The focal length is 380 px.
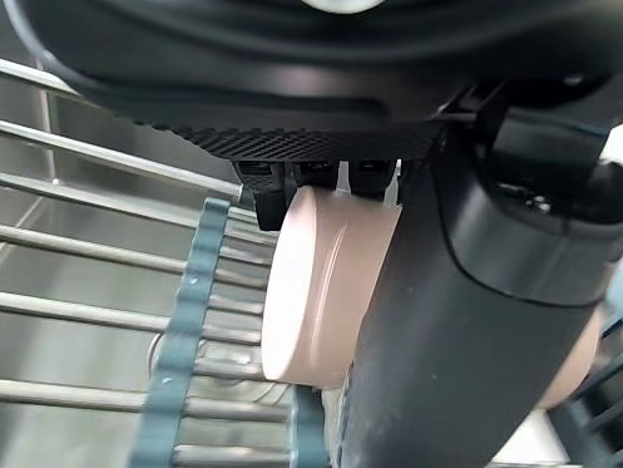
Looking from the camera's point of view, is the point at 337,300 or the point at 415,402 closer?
the point at 415,402

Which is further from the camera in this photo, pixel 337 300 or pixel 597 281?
pixel 337 300

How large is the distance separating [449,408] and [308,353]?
53 mm

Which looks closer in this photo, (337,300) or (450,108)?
(450,108)

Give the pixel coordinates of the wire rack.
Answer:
(82,314)

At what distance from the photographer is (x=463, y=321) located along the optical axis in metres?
0.07

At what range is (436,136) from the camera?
8.2 centimetres

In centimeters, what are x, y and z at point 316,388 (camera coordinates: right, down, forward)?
(0.2, 5.8, 14.4)

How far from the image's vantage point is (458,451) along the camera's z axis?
9.3 cm

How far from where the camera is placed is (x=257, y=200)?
150mm

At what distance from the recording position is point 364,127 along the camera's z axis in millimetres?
65

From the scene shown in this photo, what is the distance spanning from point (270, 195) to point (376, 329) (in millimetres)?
73

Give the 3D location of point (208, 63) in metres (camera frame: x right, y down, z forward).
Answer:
(-0.014, -0.024, 0.055)

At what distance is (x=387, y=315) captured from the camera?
0.09m

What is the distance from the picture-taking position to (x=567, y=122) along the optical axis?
6.0cm

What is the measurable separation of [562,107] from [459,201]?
0.88 inches

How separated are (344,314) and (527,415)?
58 millimetres

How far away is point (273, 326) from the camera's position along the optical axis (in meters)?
0.15
